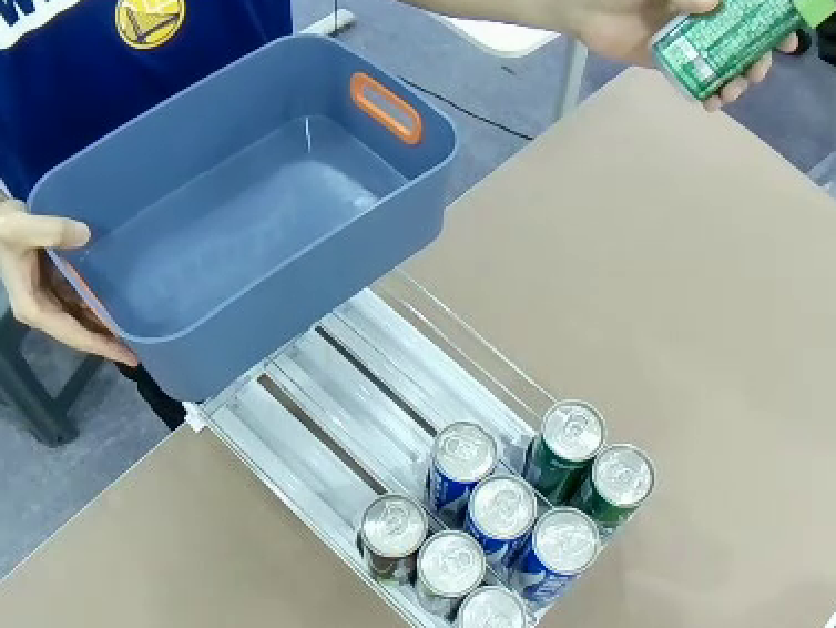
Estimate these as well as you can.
the blue-grey plastic bin long side: 295mm
